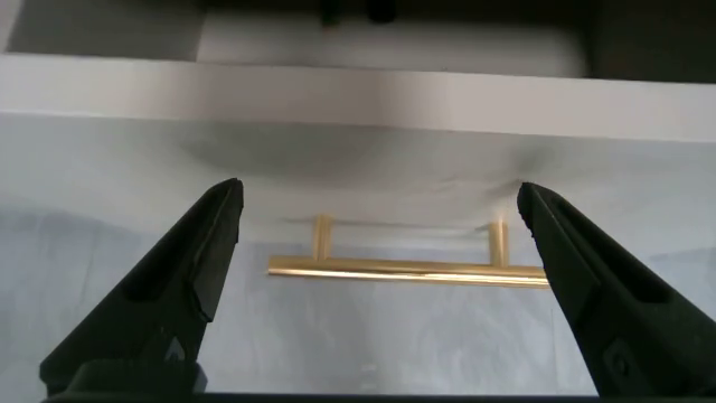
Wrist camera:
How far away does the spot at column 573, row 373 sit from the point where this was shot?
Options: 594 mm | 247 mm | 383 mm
594 mm
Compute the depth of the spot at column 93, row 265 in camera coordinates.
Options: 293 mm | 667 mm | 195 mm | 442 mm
667 mm
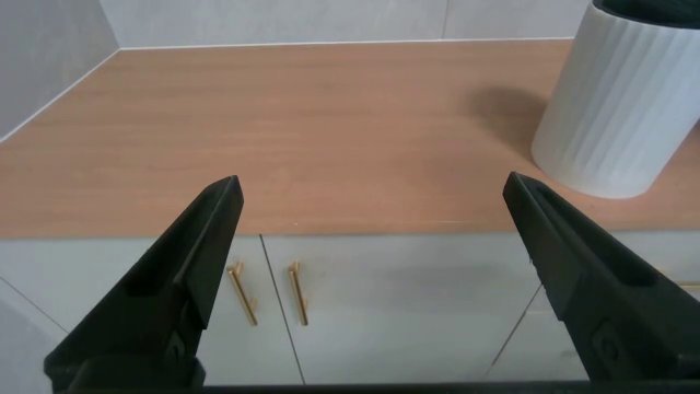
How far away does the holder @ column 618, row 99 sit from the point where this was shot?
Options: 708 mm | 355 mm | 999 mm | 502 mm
355 mm
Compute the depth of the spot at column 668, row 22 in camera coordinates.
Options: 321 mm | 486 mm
321 mm
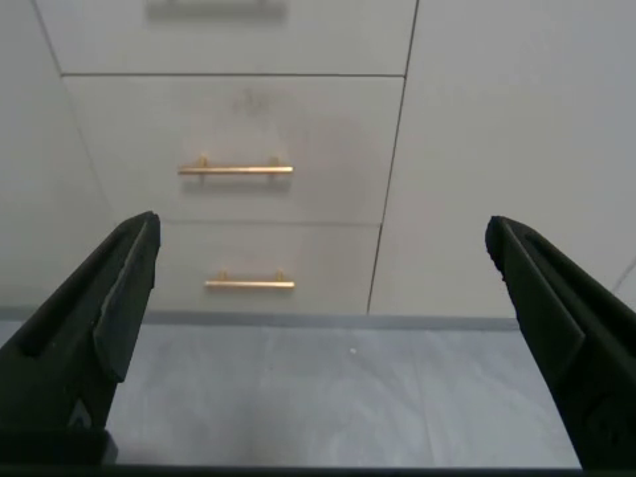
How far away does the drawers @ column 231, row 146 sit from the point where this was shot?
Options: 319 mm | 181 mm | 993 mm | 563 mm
563 mm
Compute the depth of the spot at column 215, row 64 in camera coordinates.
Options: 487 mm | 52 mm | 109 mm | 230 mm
487 mm
